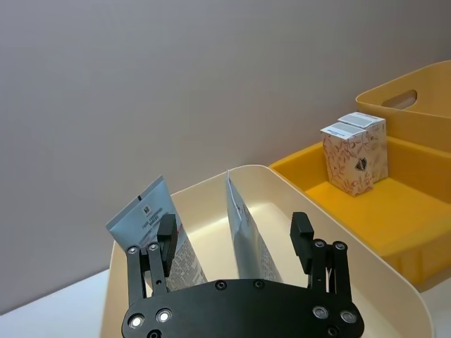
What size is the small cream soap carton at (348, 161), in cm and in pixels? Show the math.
Actual size ≈ 10.9 cm
Endpoints: (342, 123), (355, 195)
Size in the image = √((355 − 342)² + (195 − 123)²) = 73 px
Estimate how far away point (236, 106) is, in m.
0.427
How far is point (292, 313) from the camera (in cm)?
10.9
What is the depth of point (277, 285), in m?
0.123
